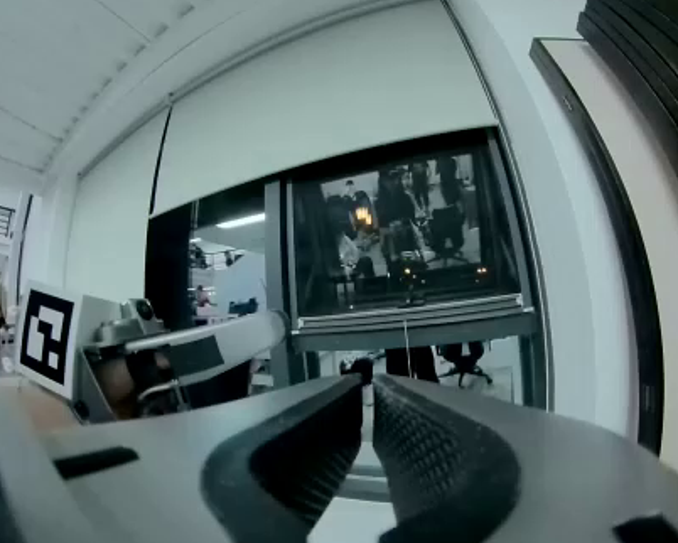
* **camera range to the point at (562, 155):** 0.452 metres
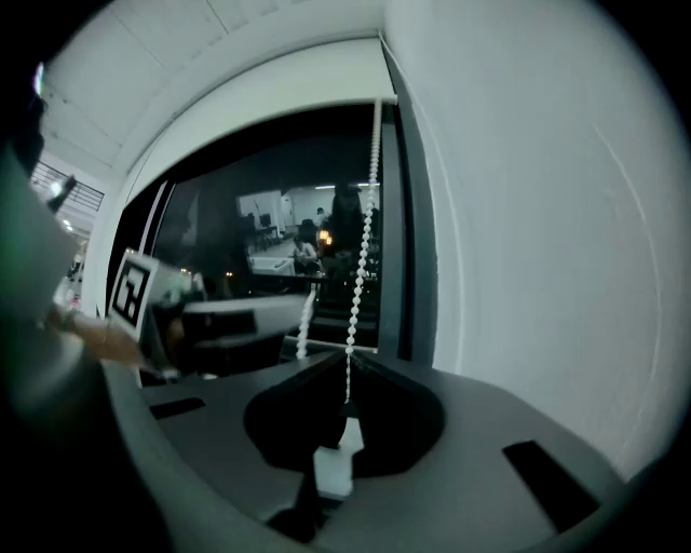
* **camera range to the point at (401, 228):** 0.227 metres
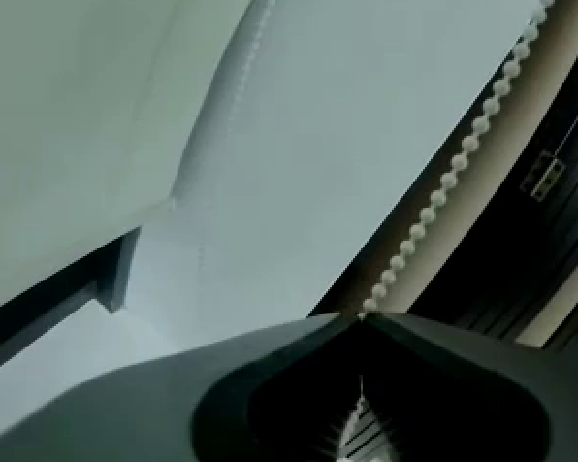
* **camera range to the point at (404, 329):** 0.088 metres
